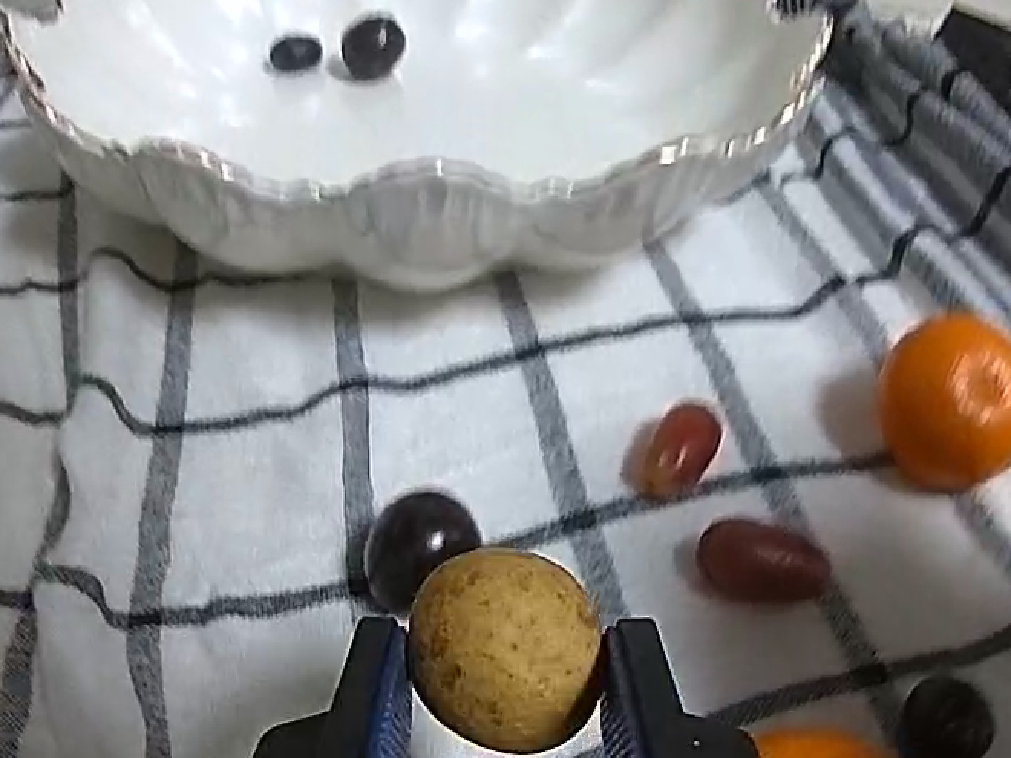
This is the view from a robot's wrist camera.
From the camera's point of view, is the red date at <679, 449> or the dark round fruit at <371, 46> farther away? The dark round fruit
